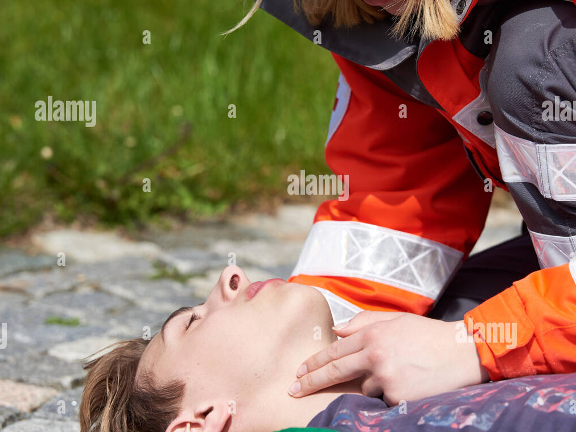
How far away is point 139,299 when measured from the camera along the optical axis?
304cm

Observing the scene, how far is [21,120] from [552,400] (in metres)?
3.35

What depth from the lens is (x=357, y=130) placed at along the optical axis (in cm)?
211

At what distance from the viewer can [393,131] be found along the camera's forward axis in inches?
82.0

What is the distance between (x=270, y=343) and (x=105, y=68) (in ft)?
10.9

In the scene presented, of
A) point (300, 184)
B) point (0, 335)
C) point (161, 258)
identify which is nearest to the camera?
point (0, 335)

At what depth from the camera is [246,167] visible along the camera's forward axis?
4021 millimetres

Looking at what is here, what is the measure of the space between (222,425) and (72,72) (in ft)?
10.8

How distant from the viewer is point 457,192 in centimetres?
213

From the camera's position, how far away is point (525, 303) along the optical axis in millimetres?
1510

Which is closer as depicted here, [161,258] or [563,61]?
[563,61]

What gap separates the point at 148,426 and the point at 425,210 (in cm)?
86

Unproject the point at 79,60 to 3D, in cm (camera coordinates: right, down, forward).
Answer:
(-121, -90, 469)

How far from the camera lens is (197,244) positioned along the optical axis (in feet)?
12.0

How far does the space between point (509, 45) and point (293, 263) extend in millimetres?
1943

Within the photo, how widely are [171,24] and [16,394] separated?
3.54 meters

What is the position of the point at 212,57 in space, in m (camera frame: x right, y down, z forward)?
(-0.44, -0.93, 4.71)

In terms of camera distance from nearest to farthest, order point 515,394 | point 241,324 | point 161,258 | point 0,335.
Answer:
point 515,394
point 241,324
point 0,335
point 161,258

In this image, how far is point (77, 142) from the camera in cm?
385

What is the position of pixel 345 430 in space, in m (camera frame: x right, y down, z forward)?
(0.11, 0.42, 1.56)

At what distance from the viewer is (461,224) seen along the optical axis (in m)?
2.13

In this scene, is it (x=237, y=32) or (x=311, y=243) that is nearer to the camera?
(x=311, y=243)
